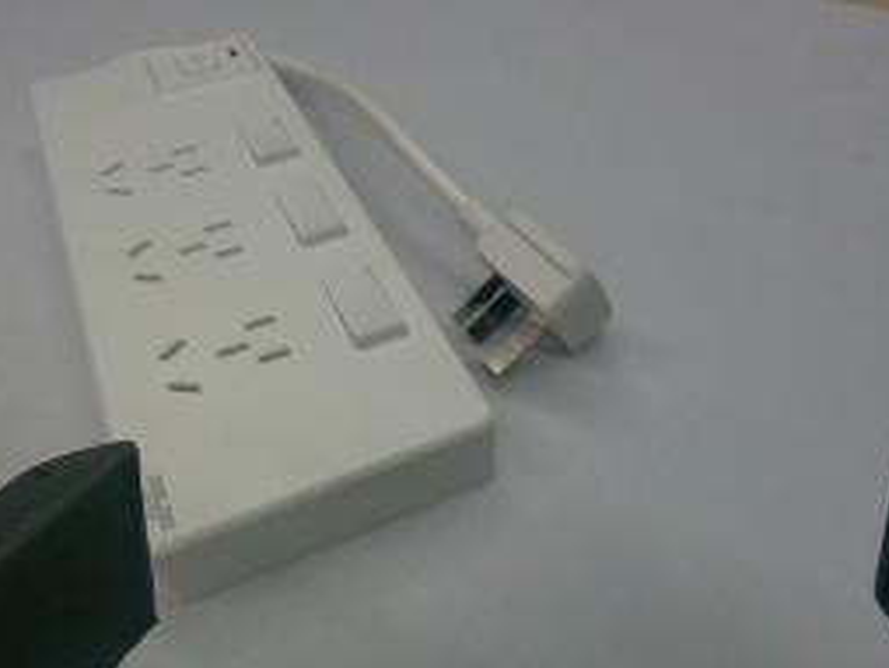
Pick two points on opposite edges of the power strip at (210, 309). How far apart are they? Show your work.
Actual size ≈ 8.2 cm
Edge pixels: (93, 348), (385, 251)
Apparent size = √((385 - 93)² + (348 - 251)²) = 308 px
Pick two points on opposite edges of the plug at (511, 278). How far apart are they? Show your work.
Actual size ≈ 3.4 cm
Edge pixels: (480, 232), (548, 334)
Apparent size = √((548 - 480)² + (334 - 232)²) = 123 px
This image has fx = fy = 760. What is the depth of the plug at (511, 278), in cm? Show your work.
Depth = focal length × actual size / apparent size = 760 × 3.4 / 123 = 21.0 cm
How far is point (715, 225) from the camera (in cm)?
25.8
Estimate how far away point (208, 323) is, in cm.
20.1
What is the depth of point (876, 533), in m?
0.186
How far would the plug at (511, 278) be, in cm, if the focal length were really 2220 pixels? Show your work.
Depth = focal length × actual size / apparent size = 2220 × 3.4 / 123 = 61.4 cm
